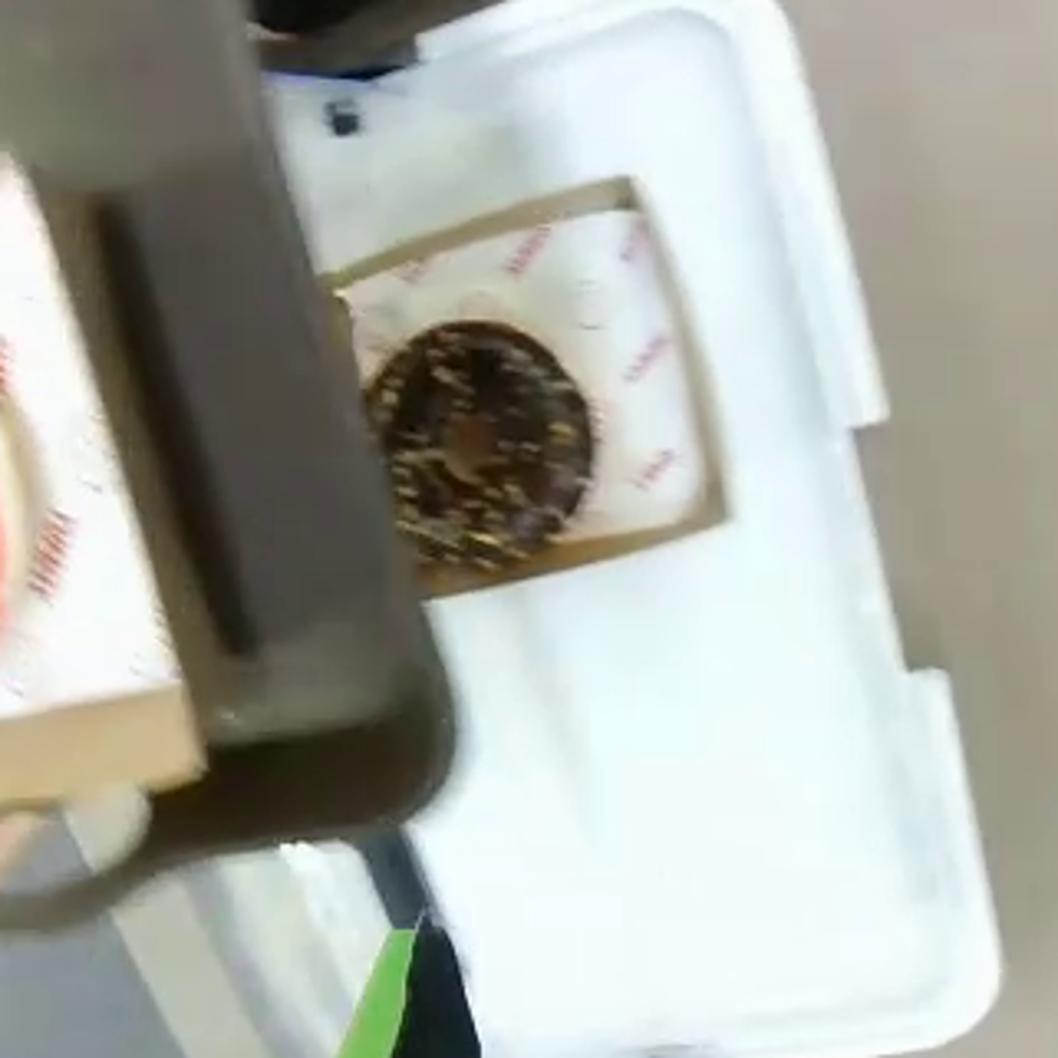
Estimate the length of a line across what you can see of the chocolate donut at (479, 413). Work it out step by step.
True span ≈ 9.0 cm
Opposite edges: (459, 324), (517, 561)
Apparent span = sqrt((517 - 459)^2 + (561 - 324)^2) = 244 px
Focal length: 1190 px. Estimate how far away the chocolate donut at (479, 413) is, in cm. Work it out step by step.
Depth = focal length * true span / apparent span = 1190 * 9.0 / 244 = 43.9 cm
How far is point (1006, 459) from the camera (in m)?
0.44
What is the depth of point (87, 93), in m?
0.22
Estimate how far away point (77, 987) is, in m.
1.92
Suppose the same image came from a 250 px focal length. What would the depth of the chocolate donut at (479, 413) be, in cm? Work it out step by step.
Depth = focal length * true span / apparent span = 250 * 9.0 / 244 = 9.2 cm
